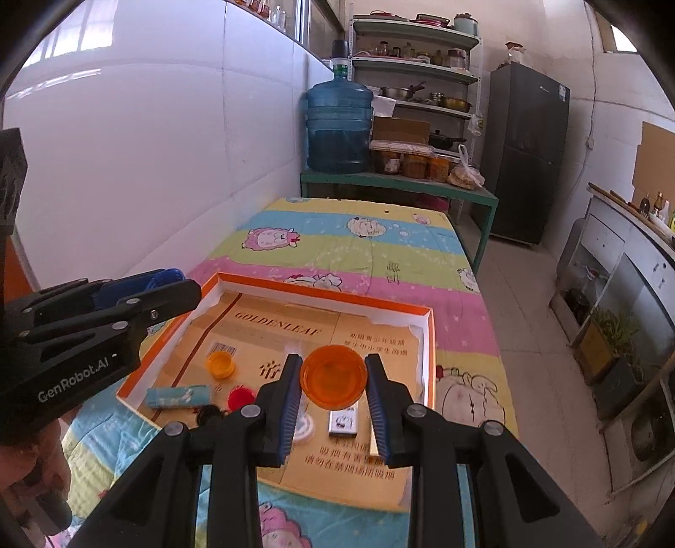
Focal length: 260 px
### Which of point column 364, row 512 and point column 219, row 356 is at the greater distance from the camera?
point column 219, row 356

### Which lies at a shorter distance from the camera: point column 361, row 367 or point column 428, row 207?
point column 361, row 367

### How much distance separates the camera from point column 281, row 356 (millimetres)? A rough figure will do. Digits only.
275

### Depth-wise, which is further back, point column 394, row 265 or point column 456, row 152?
point column 456, row 152

